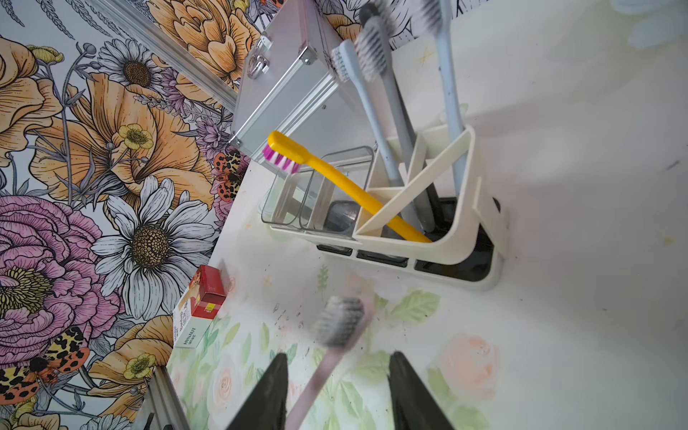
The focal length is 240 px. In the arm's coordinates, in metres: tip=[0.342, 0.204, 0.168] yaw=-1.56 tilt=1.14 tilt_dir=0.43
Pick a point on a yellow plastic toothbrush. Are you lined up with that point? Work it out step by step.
Yellow plastic toothbrush: pixel (283, 148)
Where the gripper would land if lowered vertically: (467, 367)
Error right in the image: about -0.021 m
Error up in the image: about 0.102 m
Image right, in the arm's axes = (cos(yaw), sin(yaw)) = (cos(-1.56), sin(-1.56)) = (0.011, -1.000)
Image up, in the arm's axes = (-sin(yaw), cos(yaw)) = (1.000, 0.011)
Move = error right * image right + error up * image up = -0.021 * (0.011, -1.000) + 0.102 * (1.000, 0.011) = (0.102, 0.022) m
Goal = tip + move = (0.342, 0.204) + (0.102, 0.022) = (0.444, 0.226) m
Length of the move = sqrt(0.102^2 + 0.022^2) = 0.104 m
Lined up (within 0.02 m)? 0.104 >= 0.02, so no
